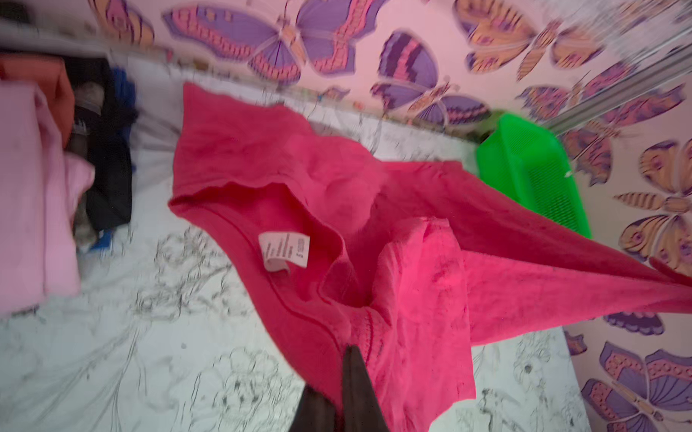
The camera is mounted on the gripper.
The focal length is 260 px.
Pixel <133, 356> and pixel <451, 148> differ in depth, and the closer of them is pixel <133, 356>.
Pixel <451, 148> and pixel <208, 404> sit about 65.1 cm from each other.
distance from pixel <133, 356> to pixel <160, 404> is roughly 5.8 cm
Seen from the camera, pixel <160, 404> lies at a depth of 28.2 cm.
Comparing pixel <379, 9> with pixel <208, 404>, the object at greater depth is pixel <379, 9>.
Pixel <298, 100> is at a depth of 46.6 cm.
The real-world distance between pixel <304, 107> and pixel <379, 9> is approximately 18.3 cm.
